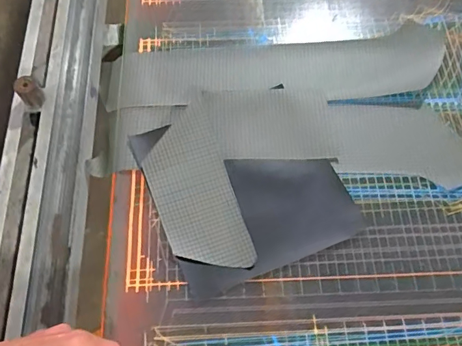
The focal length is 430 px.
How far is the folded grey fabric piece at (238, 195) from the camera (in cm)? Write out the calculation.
Opposite edges: (158, 212), (337, 147)
Actual size ≈ 21.2 cm
Size in pixels = √((337 − 158)² + (212 − 147)²) = 190 px
Distance from the camera = focal length × actual size / size in pixels = 430 × 21.2 / 190 = 48.0 cm
